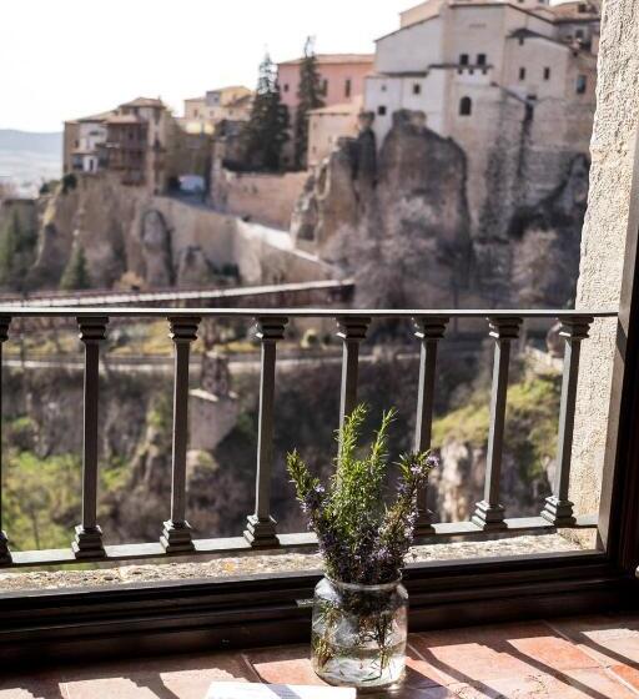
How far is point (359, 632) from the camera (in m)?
2.086
